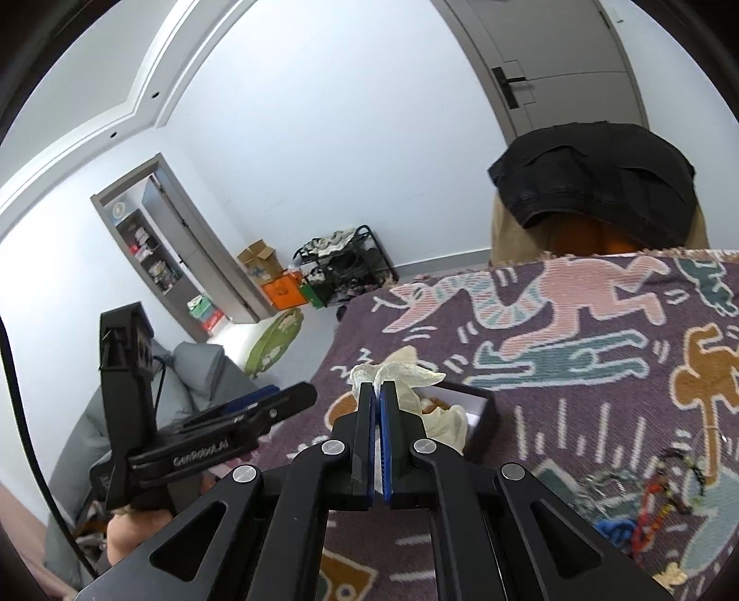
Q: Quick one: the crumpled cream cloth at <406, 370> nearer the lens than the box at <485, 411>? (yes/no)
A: Yes
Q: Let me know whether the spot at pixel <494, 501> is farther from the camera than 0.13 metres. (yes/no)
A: No
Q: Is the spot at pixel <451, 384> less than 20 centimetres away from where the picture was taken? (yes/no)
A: No
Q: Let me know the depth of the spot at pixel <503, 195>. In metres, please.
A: ~0.487 metres
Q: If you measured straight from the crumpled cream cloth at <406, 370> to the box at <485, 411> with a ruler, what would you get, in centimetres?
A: ~11.8 centimetres
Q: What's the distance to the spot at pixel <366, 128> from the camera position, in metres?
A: ~1.378 metres
